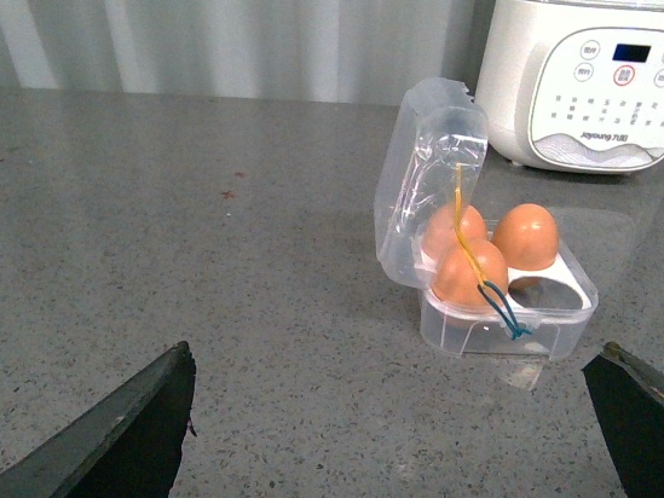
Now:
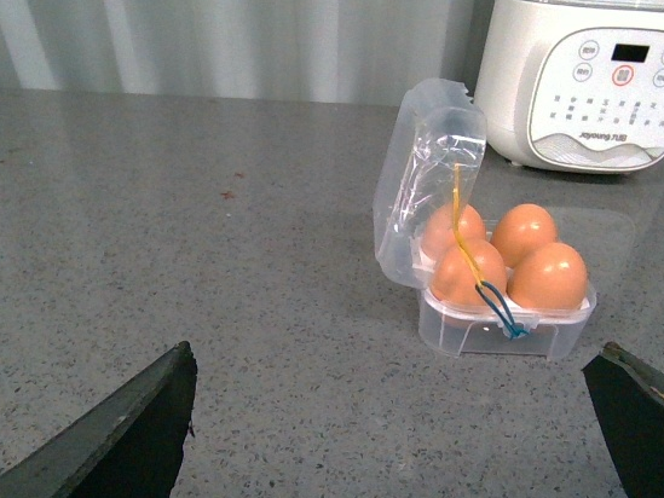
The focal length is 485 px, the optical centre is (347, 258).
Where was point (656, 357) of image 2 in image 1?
[657, 357]
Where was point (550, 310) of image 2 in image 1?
[552, 309]
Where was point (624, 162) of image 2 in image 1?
[625, 162]
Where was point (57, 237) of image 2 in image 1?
[57, 236]
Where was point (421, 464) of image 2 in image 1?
[422, 465]
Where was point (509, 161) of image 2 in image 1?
[510, 161]
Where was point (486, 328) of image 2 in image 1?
[487, 328]
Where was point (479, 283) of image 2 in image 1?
[481, 283]
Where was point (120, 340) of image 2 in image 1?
[119, 339]
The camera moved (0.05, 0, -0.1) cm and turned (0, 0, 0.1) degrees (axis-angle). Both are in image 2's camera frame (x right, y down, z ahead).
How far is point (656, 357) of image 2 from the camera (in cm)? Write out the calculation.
Match in image 1: (657, 357)
Lens distortion: small
With the camera's turn undone = (657, 357) rotated by (0, 0, -0.1) degrees = (657, 356)
Shift in x = 657 - 656 = 1 px, too small to triangulate
Estimated depth: about 28.7 cm
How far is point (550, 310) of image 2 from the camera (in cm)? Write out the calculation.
Match in image 1: (552, 309)
Lens distortion: small
With the camera's turn undone = (552, 309) rotated by (0, 0, -0.1) degrees = (552, 309)
Shift in x = 552 - 550 = 2 px, too small to triangulate
Estimated depth: about 26.3 cm
